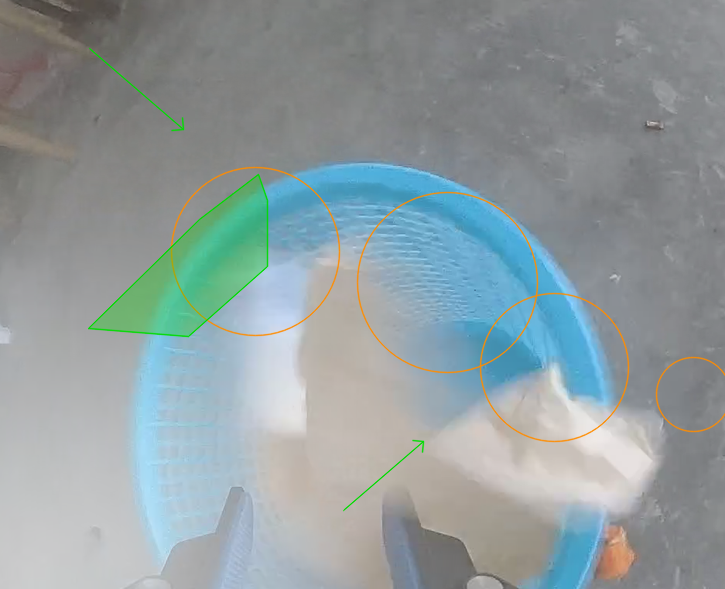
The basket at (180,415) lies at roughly 23.9 centimetres from the camera.
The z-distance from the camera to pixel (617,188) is 34.9 centimetres.
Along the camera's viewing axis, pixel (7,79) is 95.9 centimetres out.
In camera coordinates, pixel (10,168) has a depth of 110.8 centimetres.
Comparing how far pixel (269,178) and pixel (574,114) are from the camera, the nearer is pixel (574,114).
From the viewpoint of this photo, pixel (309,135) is 51.9 centimetres away.
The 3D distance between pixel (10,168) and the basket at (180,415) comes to 136.0 centimetres.
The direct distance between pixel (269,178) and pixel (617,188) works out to 36.8 centimetres.
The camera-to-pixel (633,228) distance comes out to 33.8 centimetres.
